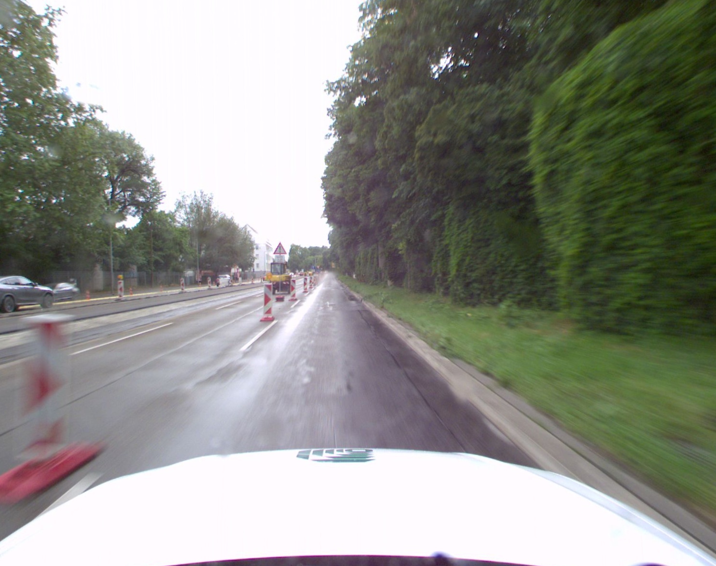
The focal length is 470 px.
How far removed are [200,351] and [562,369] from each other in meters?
6.86

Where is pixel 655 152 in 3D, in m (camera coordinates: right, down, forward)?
(4.53, -1.99, 7.44)

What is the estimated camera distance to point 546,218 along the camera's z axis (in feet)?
30.6

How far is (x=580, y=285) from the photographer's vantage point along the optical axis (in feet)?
27.5

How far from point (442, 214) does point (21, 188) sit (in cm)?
2848

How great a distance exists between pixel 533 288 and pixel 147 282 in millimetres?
67845

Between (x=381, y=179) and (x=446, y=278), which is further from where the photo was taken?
(x=381, y=179)

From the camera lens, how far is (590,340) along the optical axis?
7767 mm

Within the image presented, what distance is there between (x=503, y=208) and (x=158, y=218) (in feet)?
228

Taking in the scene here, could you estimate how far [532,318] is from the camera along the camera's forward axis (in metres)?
10.7

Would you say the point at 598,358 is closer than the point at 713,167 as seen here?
Yes

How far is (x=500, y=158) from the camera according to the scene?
42.4 feet

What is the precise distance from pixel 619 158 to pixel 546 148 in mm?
1478

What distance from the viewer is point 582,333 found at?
832 centimetres

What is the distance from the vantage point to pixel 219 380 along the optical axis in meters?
6.92

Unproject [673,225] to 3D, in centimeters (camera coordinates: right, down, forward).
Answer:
(487, -89, 758)

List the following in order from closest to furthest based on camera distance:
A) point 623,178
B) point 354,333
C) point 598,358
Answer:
point 598,358 → point 623,178 → point 354,333

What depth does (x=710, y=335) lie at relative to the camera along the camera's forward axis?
7153 millimetres

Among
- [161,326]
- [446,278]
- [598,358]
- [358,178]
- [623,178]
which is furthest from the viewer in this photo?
[358,178]

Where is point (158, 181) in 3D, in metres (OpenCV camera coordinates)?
(-27.58, -13.81, 61.91)

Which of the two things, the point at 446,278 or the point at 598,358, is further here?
the point at 446,278

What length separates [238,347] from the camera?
32.8 ft

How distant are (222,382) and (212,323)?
8568mm
